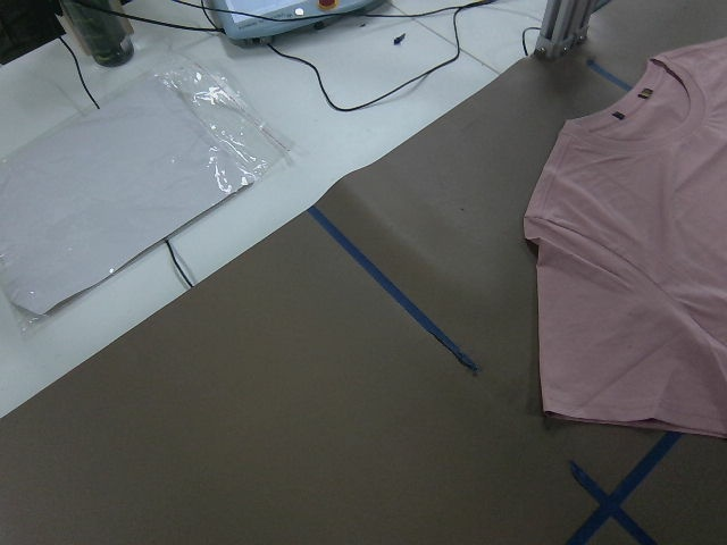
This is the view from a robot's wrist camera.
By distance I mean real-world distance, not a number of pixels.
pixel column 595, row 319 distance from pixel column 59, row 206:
0.701 m
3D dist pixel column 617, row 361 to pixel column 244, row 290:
0.359 m
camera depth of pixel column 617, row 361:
0.472 m
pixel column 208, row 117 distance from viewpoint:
0.815 m
